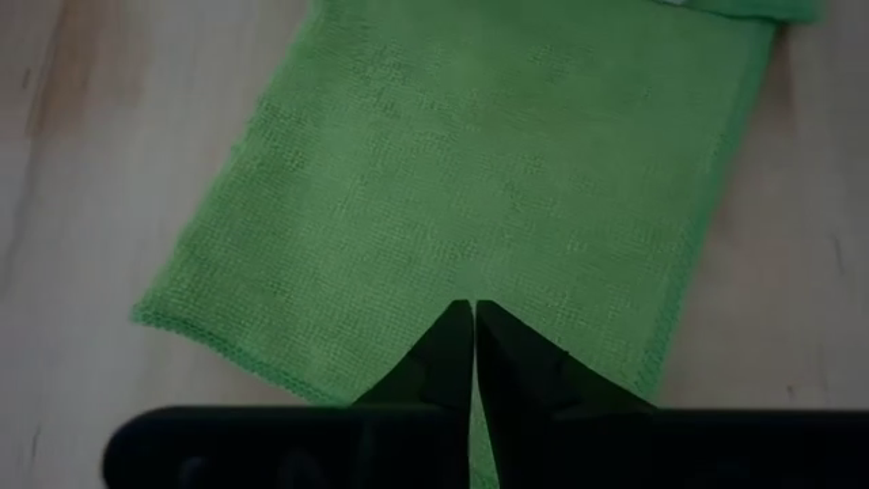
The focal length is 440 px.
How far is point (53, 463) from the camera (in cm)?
14.9
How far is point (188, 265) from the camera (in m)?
0.146
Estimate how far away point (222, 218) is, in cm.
15.0
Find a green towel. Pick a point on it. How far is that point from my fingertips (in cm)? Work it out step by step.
Where the fingertips would meet: pixel (478, 324), depth ≈ 11.0 cm
Green towel: pixel (481, 154), depth ≈ 14.9 cm
Ahead = object depth - fingertip depth = 14.9 - 11.0 = 3.9 cm
Right of the fingertips ≈ 0.5 cm
Down from the fingertips ≈ -5.1 cm
Straight-line distance = √(ahead² + right² + down²) = √(3.9² + 0.5² + (-5.1)²) = 6.4 cm
